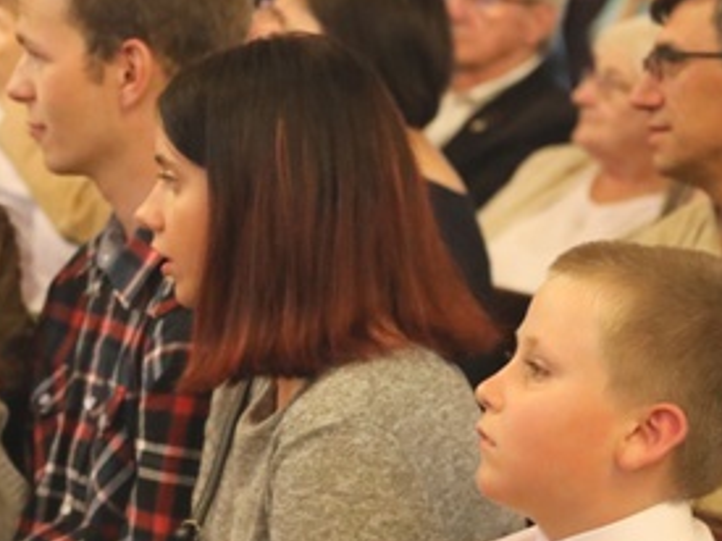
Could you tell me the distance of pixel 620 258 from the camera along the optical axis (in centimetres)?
224

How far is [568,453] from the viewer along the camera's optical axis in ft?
7.22

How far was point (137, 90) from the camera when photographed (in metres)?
2.96

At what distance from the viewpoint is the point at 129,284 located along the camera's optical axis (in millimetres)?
2904

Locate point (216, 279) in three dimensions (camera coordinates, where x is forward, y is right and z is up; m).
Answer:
(2.49, -0.13, -0.01)

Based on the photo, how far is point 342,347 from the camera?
2.45m

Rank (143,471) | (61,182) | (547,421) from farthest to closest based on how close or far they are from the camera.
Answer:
(61,182) > (143,471) > (547,421)

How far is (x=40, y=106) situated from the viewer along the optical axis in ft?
9.75

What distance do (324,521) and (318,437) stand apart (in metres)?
0.07

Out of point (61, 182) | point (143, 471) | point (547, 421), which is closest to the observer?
point (547, 421)

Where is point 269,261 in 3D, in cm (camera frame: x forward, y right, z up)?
(246, -8, 1)

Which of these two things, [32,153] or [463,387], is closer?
[463,387]

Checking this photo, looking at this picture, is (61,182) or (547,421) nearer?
(547,421)

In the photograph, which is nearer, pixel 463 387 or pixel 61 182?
pixel 463 387

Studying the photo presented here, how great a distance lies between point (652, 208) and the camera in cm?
461

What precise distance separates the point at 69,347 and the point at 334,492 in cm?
77

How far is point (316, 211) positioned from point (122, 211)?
56 cm

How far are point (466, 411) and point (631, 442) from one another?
29 centimetres

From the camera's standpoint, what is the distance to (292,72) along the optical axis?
249 centimetres

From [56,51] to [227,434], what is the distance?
60cm

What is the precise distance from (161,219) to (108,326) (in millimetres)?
428

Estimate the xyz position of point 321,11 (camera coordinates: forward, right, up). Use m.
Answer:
(4.04, -0.06, 0.38)

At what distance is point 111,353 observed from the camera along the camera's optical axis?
9.56ft
